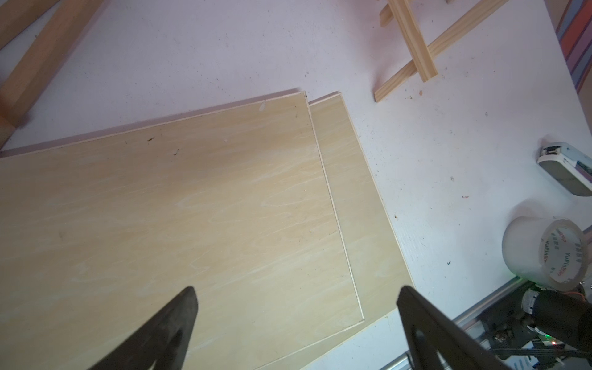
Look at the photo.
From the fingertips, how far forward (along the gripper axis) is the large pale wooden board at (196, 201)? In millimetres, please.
Around 158 mm.
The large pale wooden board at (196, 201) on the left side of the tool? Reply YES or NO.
YES.
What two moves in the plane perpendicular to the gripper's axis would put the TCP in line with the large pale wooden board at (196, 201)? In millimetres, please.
Left: 126 mm and down: 48 mm.
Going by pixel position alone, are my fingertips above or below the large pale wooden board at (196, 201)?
Below.
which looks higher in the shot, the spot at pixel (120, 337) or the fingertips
The fingertips.
